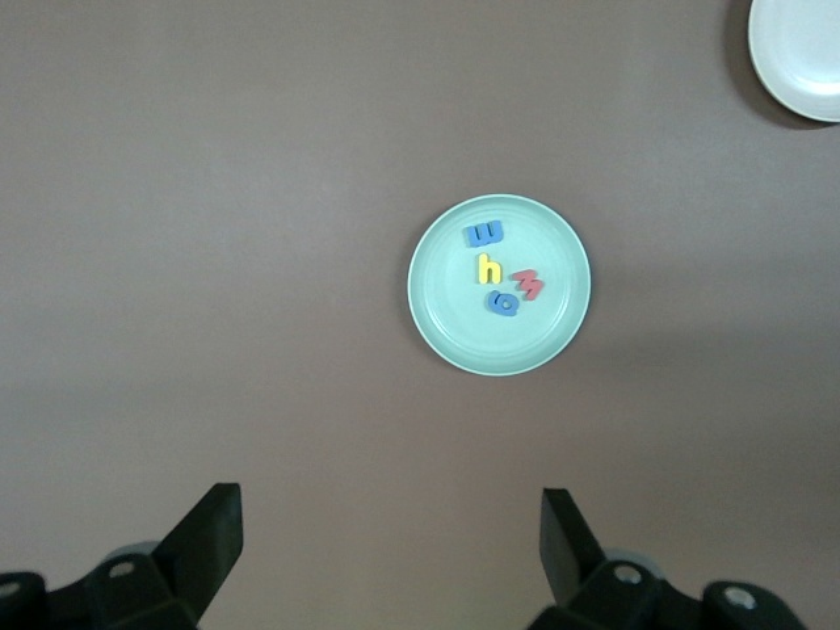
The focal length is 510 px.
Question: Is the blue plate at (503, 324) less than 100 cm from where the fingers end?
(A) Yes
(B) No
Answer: (A) Yes

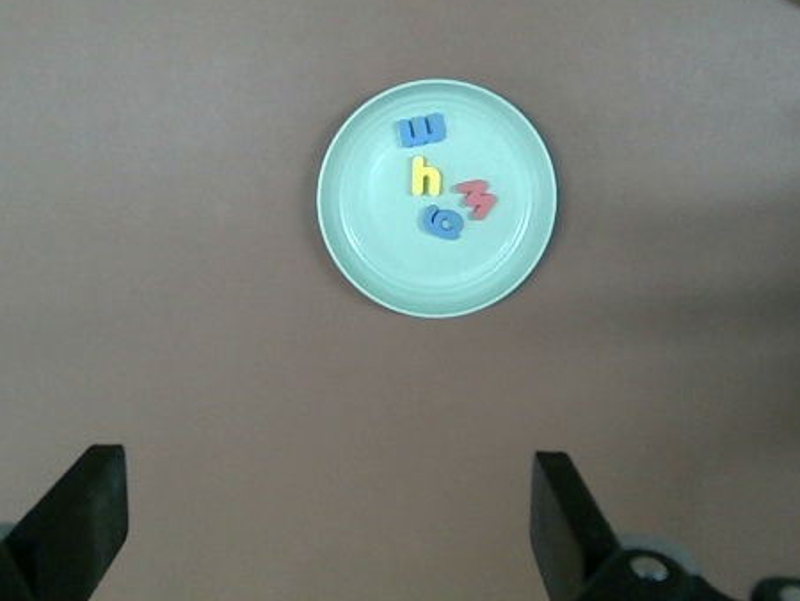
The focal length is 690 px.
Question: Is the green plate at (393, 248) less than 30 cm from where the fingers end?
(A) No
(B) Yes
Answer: (A) No

